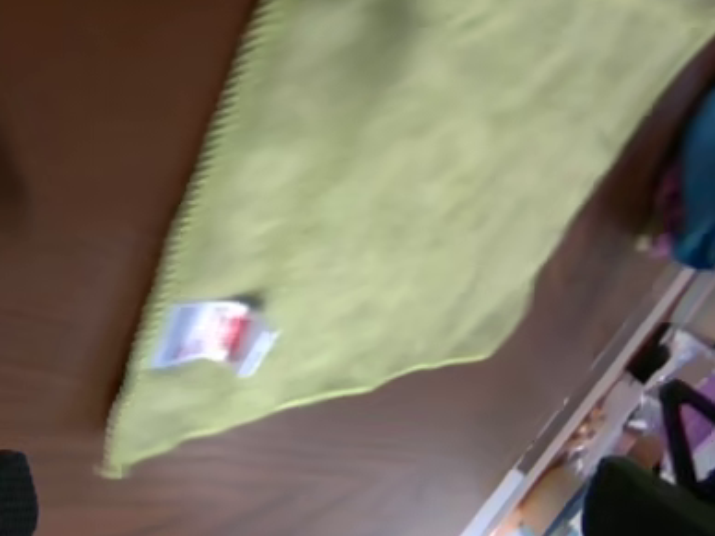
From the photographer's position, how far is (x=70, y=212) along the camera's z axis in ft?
0.403

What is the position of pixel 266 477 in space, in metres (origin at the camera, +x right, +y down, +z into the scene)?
(-0.043, 0.099, 0.278)

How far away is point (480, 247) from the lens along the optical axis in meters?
0.310

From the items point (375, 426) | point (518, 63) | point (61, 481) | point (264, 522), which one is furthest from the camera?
point (375, 426)

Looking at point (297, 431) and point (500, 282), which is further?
point (500, 282)

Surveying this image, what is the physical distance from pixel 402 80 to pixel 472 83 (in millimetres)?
42

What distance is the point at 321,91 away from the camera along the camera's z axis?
162mm

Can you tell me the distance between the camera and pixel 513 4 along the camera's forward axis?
8.15 inches

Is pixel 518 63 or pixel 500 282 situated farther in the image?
pixel 500 282

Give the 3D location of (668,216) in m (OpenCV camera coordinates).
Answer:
(0.265, -0.044, 0.537)

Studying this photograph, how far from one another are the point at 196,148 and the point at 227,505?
18.5 cm

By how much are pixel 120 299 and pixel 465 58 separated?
0.448ft

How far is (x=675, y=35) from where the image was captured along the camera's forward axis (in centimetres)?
34.4

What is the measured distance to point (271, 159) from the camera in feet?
0.530

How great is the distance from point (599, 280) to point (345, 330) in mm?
425

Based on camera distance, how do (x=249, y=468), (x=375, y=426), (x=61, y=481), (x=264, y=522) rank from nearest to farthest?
(x=61, y=481) → (x=249, y=468) → (x=264, y=522) → (x=375, y=426)

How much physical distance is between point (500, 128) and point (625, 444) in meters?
1.826

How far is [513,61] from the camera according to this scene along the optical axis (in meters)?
0.229

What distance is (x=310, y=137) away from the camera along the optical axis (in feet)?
0.552

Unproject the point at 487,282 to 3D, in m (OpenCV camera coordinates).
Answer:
(0.073, 0.008, 0.347)

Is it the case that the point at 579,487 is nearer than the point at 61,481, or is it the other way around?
the point at 61,481

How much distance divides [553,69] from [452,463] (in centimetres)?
42.2

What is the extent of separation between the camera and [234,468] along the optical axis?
24.9 cm
